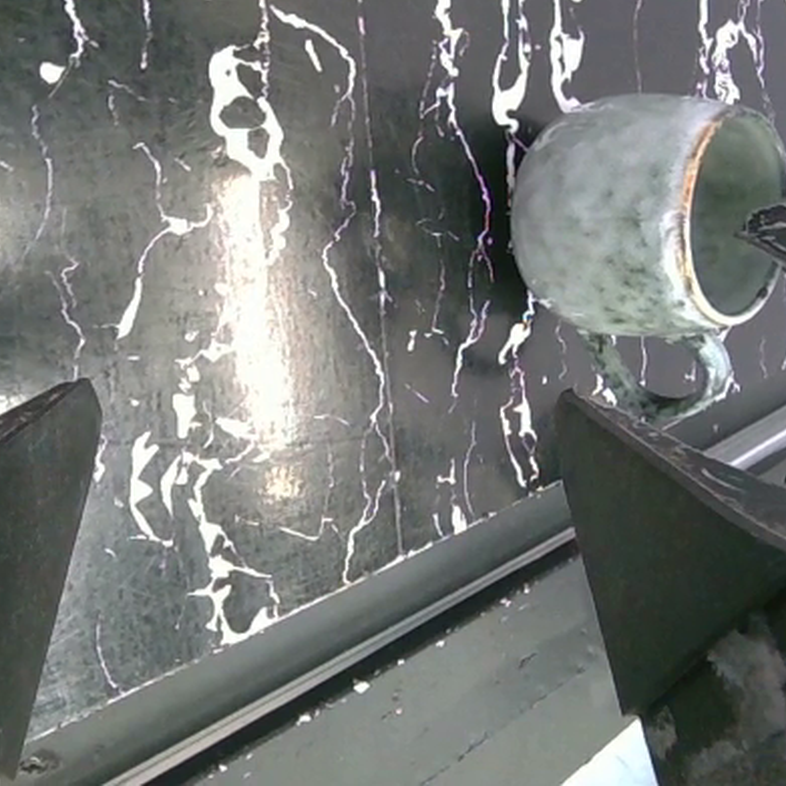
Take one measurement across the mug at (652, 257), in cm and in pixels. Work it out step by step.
Physical span ≈ 10.3 cm
Opposite edges: (514, 243), (778, 271)
Apparent span = √((778 − 514)² + (271 − 243)²) = 265 px
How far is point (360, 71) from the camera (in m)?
0.283
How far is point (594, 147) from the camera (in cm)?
28.7
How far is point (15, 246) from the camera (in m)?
0.219
